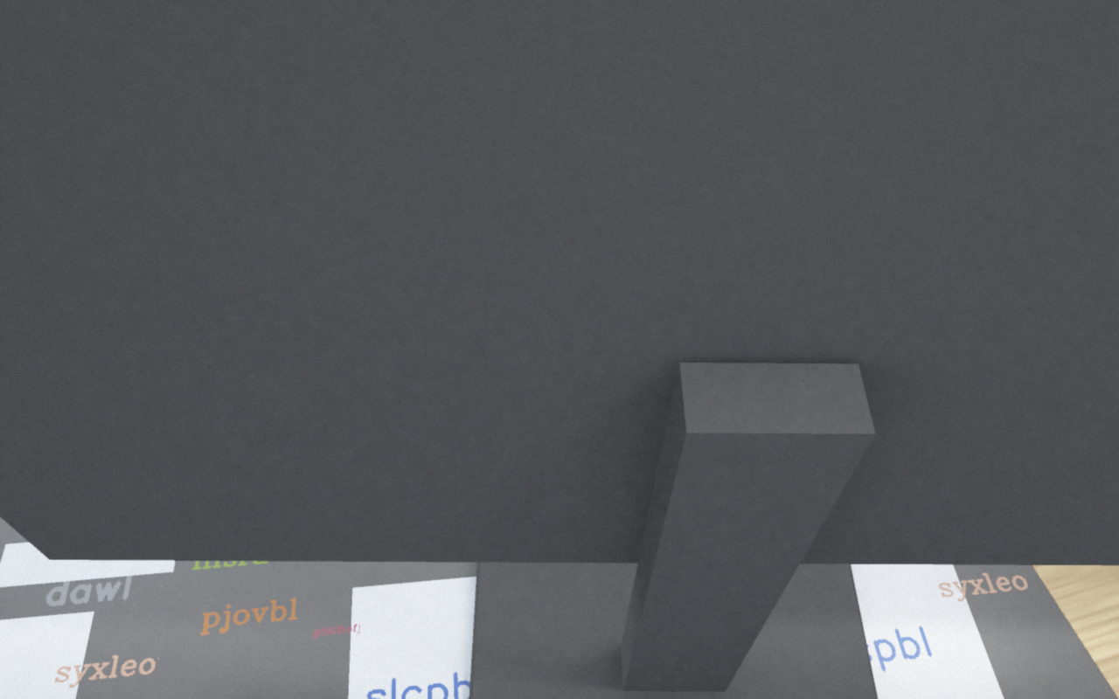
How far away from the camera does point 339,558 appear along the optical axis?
39.7 centimetres

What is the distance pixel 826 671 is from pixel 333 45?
0.428 m

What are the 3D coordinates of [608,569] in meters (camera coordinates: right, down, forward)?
(0.029, 0.128, 0.515)

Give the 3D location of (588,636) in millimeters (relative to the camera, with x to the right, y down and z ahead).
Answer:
(16, 160, 491)

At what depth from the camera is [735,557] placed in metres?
0.329

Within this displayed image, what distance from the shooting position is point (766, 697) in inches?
18.62

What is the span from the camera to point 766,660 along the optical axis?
0.485 m

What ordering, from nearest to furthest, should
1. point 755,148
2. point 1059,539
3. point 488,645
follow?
1. point 755,148
2. point 1059,539
3. point 488,645

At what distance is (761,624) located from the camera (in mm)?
389

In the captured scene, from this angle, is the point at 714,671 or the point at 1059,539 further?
the point at 714,671

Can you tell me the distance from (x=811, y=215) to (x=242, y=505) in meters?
0.251

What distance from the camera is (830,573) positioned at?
0.515 metres

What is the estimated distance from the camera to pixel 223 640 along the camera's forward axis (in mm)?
498

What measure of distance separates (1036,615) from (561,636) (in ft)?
0.904

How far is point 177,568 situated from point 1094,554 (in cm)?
48.3

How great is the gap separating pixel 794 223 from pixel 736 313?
3.8cm

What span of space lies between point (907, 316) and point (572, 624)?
0.305m

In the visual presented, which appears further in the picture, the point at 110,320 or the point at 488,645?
the point at 488,645

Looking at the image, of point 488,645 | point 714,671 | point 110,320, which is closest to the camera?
point 110,320

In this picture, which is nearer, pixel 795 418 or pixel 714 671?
pixel 795 418

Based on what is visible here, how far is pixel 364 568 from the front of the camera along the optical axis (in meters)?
0.524

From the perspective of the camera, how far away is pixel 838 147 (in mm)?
204

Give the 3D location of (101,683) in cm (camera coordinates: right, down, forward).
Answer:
(-25.0, 18.3, 48.3)
